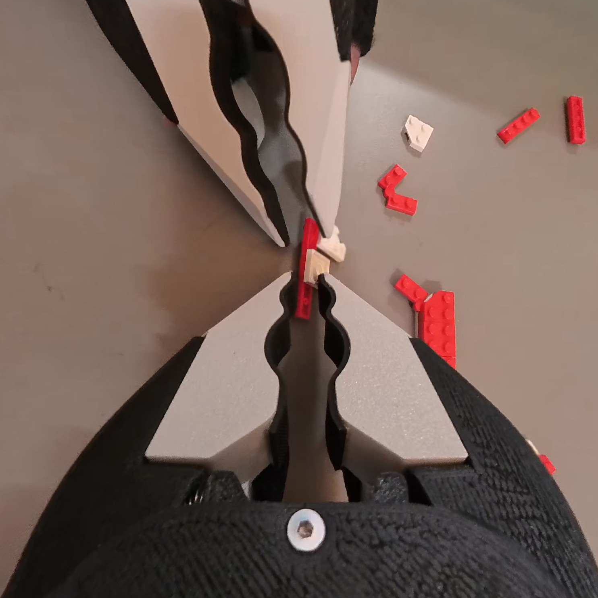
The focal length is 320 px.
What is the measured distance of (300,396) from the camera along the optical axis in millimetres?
148

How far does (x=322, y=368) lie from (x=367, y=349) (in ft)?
0.21

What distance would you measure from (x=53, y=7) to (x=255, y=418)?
23.3 cm

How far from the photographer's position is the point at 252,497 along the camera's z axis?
134mm

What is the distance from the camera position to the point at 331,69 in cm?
10.9

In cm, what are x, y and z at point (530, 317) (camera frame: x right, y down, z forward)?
(12.6, 1.1, 17.2)

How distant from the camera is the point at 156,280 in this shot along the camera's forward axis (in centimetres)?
15.1

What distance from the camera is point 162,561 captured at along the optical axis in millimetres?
47

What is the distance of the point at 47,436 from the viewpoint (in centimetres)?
13.1

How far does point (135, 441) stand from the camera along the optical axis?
0.223 feet

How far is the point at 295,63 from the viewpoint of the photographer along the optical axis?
4.35 inches

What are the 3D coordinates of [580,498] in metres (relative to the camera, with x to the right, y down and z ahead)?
(0.140, 0.099, 0.154)

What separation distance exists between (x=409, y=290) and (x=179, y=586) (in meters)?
0.14

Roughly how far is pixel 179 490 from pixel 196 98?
0.416ft

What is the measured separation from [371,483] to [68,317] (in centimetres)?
13.9

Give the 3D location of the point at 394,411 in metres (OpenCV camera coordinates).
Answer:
(0.022, 0.026, 0.072)

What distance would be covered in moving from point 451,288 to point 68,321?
0.18 m

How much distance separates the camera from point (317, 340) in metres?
0.15
